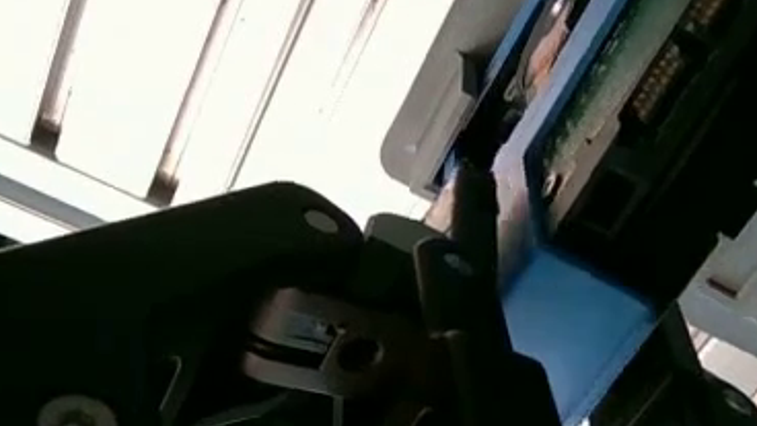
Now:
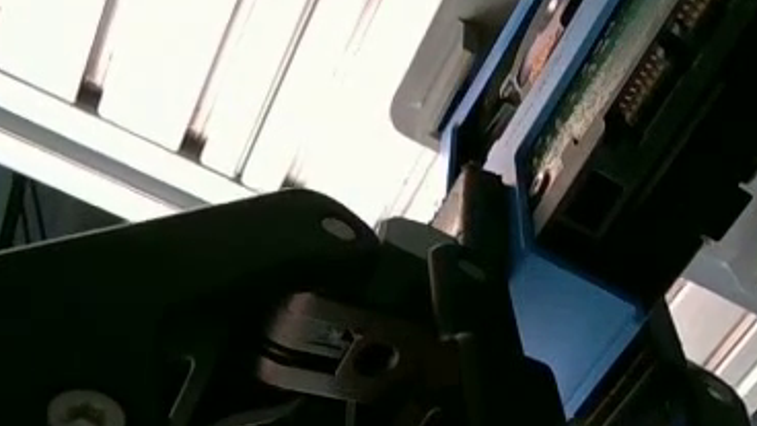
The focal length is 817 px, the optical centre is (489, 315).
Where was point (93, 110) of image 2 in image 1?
[50, 152]
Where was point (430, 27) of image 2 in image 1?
[428, 57]
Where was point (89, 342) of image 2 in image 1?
on the gripper
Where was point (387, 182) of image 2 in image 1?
hidden
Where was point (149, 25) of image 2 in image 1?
[110, 58]
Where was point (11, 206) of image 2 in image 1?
out of view
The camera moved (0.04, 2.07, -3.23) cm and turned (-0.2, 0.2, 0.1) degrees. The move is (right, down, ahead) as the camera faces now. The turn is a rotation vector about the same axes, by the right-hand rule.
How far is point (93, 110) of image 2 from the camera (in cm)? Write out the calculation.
Same point in image 1: (50, 152)
Lens distortion: small
With the camera's turn undone = (50, 152) rotated by (0.2, -0.2, -0.1) degrees = (46, 149)
Disparity in x = 46 − 93 = -47 px
Pixels from centre = 46 − 489 = -443 px
Depth = (focal length × move right − pixels from centre × move ahead) ÷ disparity = (817 × 0.04 − (-443) × (-3.23)) ÷ (-47) = (32.68 − 1430.89) ÷ (-47) = -1398.21 ÷ (-47) = 29.7 cm
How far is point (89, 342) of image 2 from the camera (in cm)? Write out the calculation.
Same point in image 1: it moves with the camera, so can't triangulate
Estimated depth ≈ 7.6 cm
